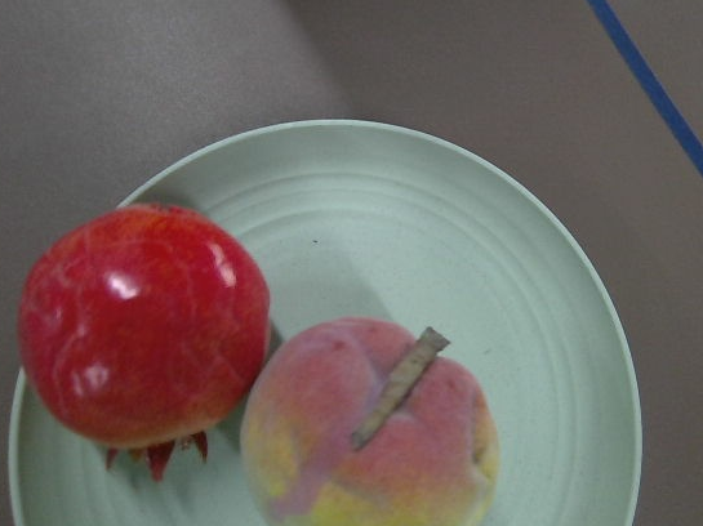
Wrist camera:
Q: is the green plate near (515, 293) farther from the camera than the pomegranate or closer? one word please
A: farther
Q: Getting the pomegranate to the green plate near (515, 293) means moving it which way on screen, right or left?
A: right
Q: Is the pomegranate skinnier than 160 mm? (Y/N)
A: Y
